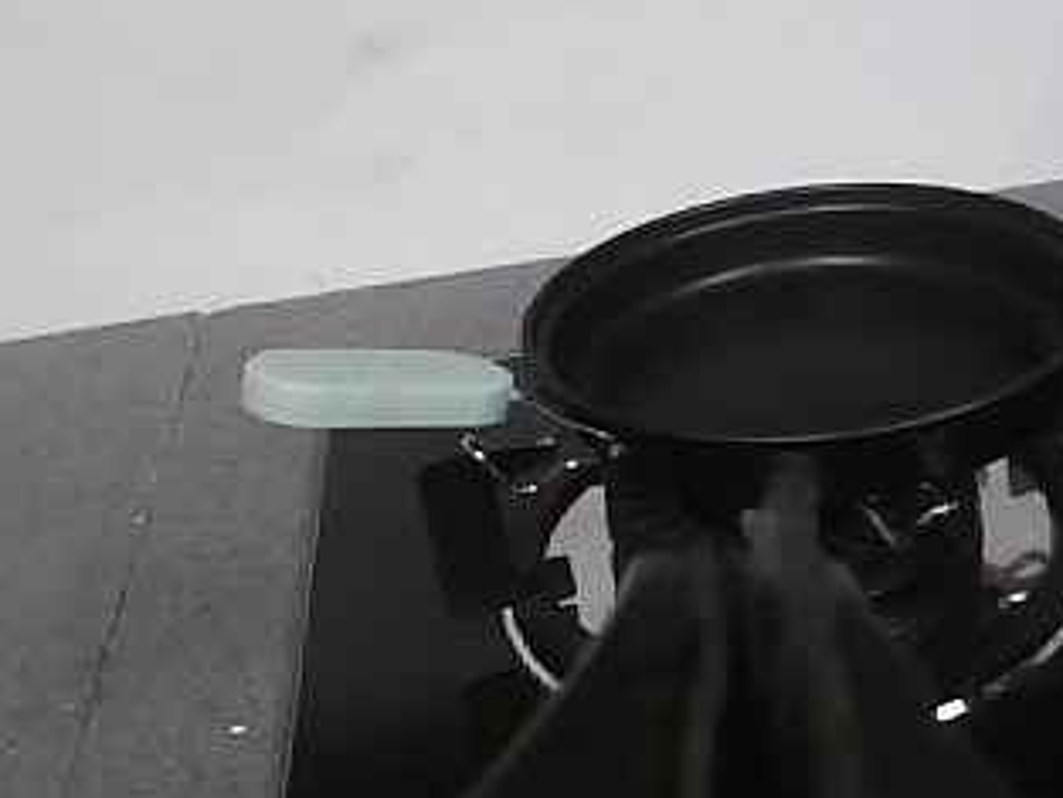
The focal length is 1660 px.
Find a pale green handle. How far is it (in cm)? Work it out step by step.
Location: (290, 388)
Edge pixels: (242, 390), (511, 390)
Span in the image = 511 - 242 = 269 px
Physical span ≈ 6.4 cm
Depth = focal length * physical span / span in the image = 1660 * 6.4 / 269 = 39.5 cm
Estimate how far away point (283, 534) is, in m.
0.55
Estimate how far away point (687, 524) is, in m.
0.46
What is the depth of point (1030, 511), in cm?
50.2
